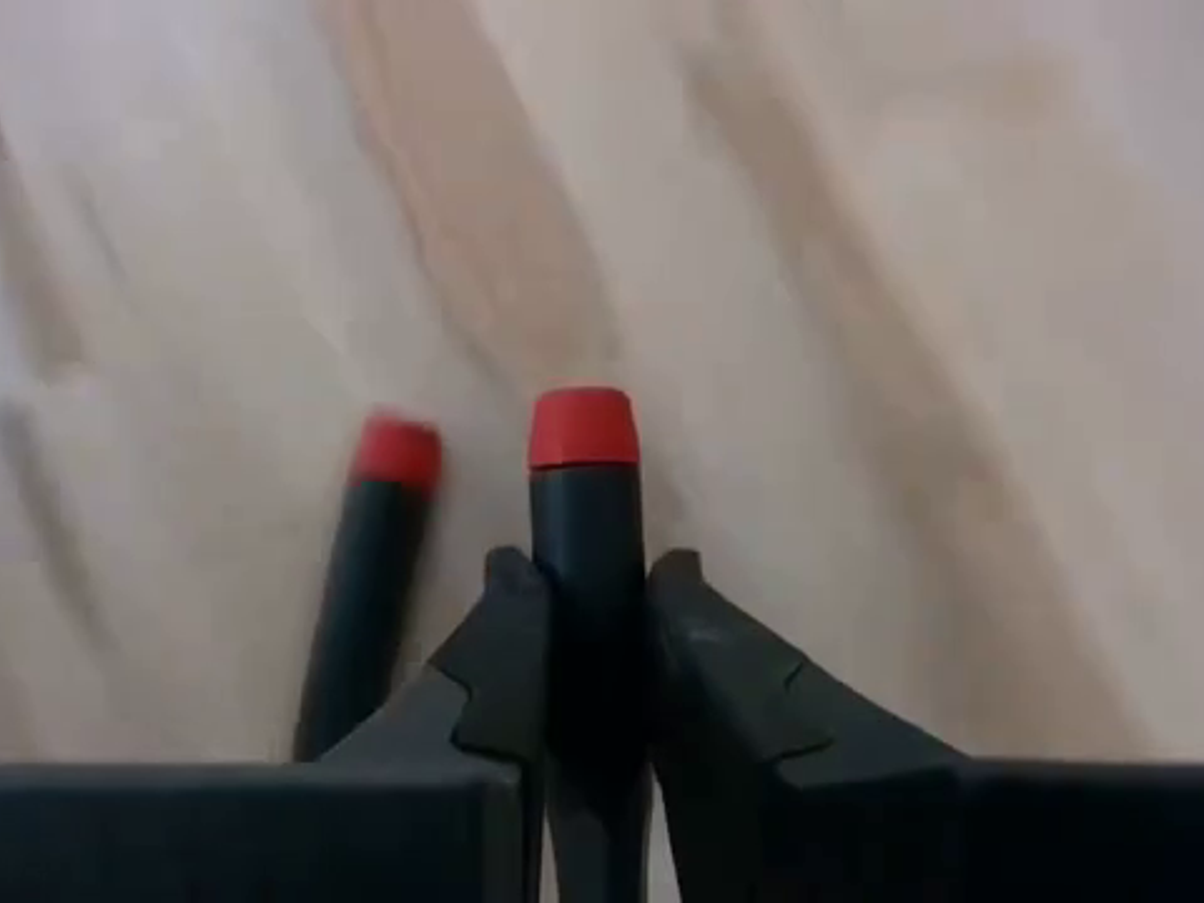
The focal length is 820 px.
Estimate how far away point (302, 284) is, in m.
0.14
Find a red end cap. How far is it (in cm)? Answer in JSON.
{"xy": [585, 427], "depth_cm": 10.2}
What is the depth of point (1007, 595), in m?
0.13
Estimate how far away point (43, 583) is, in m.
0.14
